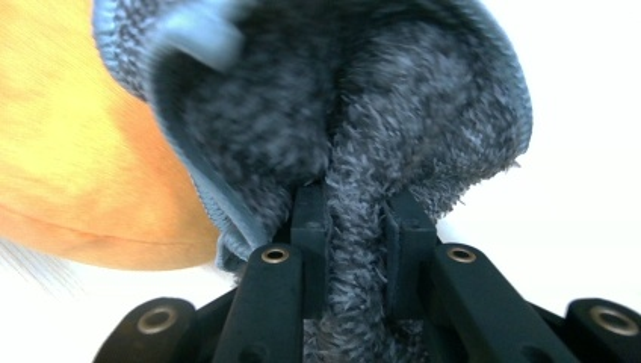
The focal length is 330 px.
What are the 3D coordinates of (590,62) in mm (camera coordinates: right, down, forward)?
(160, -70, 193)

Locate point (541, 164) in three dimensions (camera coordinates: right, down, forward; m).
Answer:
(0.119, -0.009, 0.175)

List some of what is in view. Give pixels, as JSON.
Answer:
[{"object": "orange toy", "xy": [83, 165]}]

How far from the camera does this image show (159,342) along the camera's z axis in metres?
0.050

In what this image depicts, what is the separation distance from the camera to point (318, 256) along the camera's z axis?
74 millimetres

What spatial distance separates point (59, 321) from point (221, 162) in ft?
0.490

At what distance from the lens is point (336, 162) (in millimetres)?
88

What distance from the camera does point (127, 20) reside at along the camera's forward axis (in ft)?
0.220

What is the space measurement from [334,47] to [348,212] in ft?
0.139

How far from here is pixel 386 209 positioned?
84 mm

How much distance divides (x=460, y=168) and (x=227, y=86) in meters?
0.067

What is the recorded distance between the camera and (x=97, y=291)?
164mm

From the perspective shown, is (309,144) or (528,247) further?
(528,247)

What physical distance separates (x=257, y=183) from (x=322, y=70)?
1.34 inches

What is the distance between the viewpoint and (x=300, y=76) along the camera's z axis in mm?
83

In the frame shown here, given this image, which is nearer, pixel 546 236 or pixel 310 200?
pixel 310 200

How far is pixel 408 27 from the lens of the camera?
0.268 ft

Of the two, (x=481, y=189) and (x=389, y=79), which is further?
(x=481, y=189)
